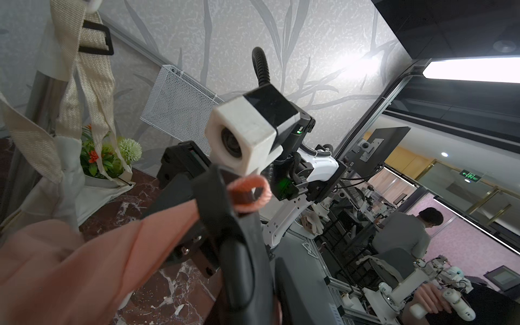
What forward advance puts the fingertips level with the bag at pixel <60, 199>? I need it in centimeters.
9.7 cm
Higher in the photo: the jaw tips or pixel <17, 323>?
The jaw tips
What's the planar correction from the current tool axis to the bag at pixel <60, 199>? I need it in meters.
Left: 0.216 m, down: 0.035 m
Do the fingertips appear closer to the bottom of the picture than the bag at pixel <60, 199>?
Yes
